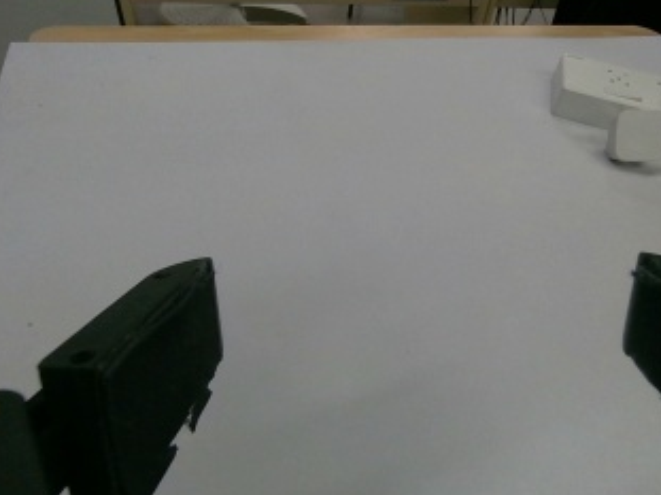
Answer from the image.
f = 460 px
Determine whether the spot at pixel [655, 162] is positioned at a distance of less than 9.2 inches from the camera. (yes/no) no
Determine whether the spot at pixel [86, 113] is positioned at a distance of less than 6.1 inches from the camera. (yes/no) no
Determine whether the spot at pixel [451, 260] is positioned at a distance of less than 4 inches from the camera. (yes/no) no
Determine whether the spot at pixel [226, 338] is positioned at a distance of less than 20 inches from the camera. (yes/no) yes
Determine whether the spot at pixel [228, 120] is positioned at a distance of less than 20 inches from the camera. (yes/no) yes
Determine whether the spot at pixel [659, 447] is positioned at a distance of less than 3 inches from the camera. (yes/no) no
